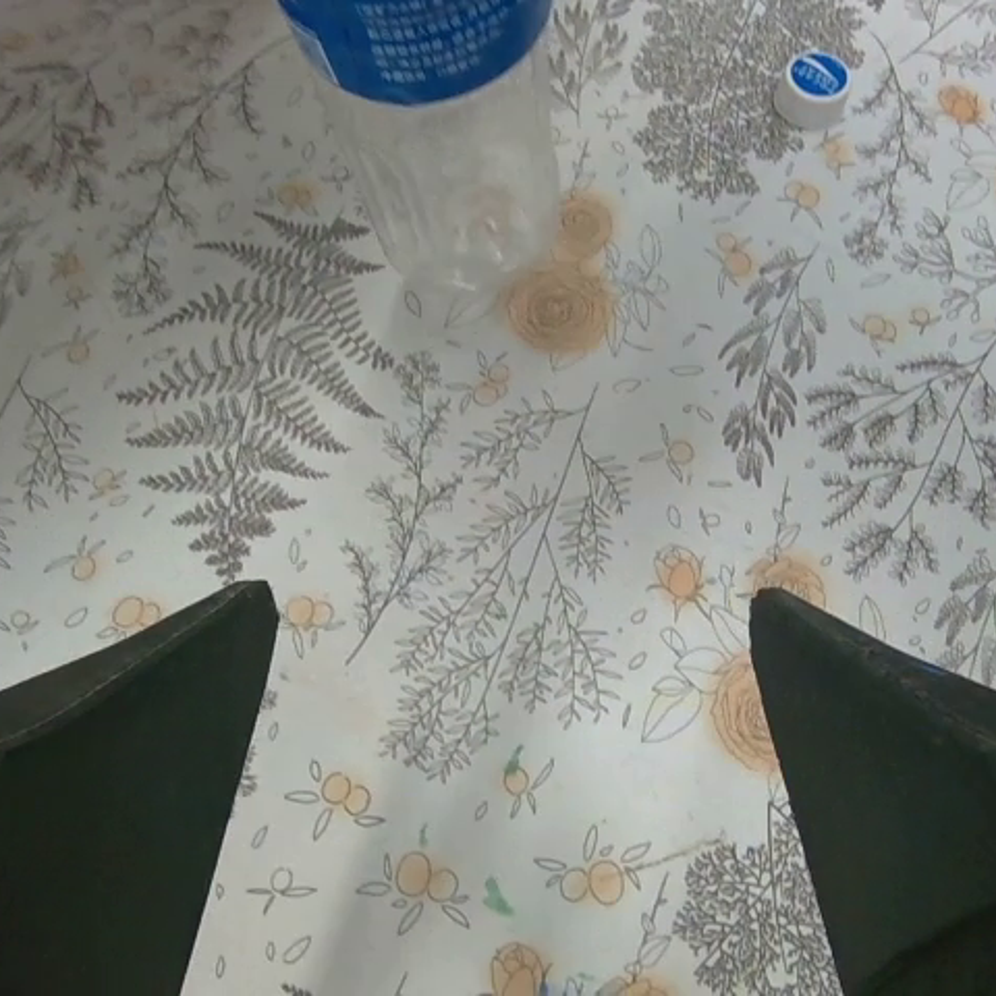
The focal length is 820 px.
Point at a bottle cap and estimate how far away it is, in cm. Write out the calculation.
Location: (812, 92)
Endpoints: (805, 126), (819, 53)
Apparent span = √((819 - 805)² + (126 - 53)²) = 74 px
Real span ≈ 3.2 cm
Distance = focal length · real span / apparent span = 820 · 3.2 / 74 = 35.5 cm
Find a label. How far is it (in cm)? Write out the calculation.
Location: (382, 50)
Endpoints: (306, 52), (526, 52)
Apparent span = 526 - 306 = 220 px
Real span ≈ 5.3 cm
Distance = focal length · real span / apparent span = 820 · 5.3 / 220 = 19.8 cm
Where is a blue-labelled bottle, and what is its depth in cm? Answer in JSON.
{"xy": [434, 84], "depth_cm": 19.7}
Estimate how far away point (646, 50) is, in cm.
37.2
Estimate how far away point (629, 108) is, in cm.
36.0
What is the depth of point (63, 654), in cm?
27.7
